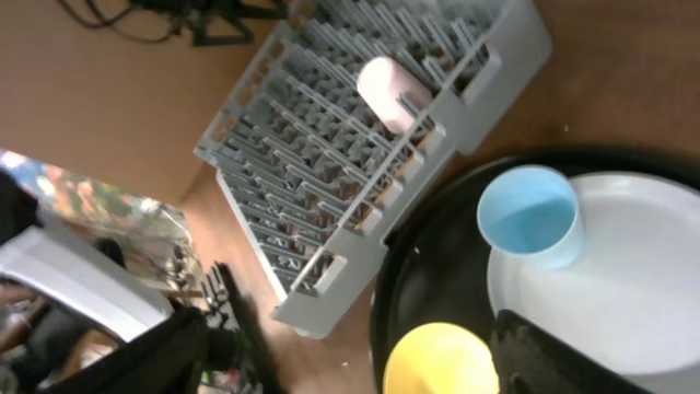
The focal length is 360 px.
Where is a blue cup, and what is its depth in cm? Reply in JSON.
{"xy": [528, 212], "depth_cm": 33.8}
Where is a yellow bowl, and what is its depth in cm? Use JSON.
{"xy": [441, 362], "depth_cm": 36.5}
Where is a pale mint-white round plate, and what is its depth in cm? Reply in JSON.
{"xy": [614, 302], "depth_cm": 29.8}
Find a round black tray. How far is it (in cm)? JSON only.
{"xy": [431, 279], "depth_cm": 41.5}
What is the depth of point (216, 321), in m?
0.615
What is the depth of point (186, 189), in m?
0.959
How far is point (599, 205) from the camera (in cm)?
32.8
